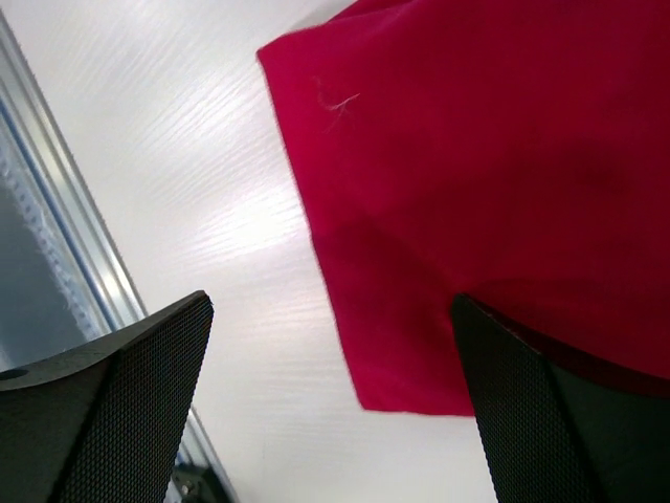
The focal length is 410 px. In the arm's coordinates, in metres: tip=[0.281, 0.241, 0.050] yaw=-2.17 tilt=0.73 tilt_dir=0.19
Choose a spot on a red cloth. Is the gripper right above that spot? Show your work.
Red cloth: at (477, 144)
Spot straight below the gripper: (363, 274)
Gap right in the picture ~ 0.040 m
Gap up in the picture ~ 0.056 m
Picture right, in the arm's axes = (cos(yaw), sin(yaw)) = (cos(-2.17), sin(-2.17)) = (-0.564, -0.826)
Picture up, in the arm's axes = (-sin(yaw), cos(yaw)) = (0.826, -0.564)
Move = gap right * picture right + gap up * picture up = 0.040 * (-0.564, -0.826) + 0.056 * (0.826, -0.564) = (0.024, -0.065) m
New position = tip + move = (0.281, 0.241) + (0.024, -0.065) = (0.305, 0.176) m
Length of the move = sqrt(0.024**2 + (-0.065)**2) = 0.069 m
Lined up (within 0.02 m)? 0.069 >= 0.02, so no
